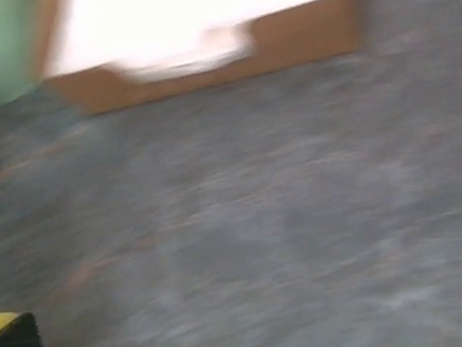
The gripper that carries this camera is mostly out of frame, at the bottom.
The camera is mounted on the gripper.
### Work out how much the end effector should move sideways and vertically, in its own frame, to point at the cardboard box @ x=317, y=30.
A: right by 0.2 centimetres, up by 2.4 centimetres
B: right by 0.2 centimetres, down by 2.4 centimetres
B

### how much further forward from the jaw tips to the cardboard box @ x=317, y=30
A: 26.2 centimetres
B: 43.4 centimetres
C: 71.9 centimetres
A

